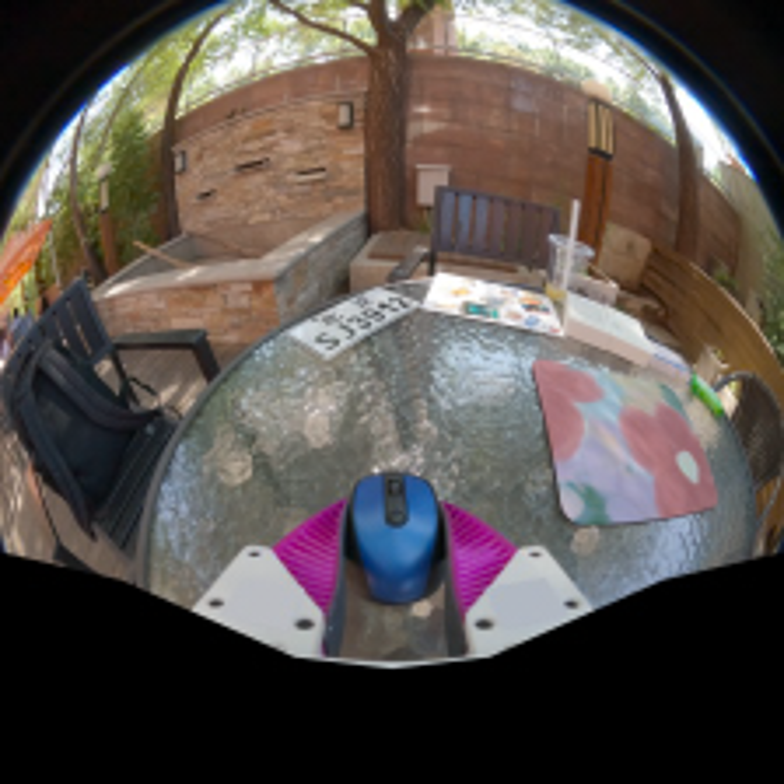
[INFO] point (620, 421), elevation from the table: 0.0 centimetres
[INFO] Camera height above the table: 19.7 centimetres
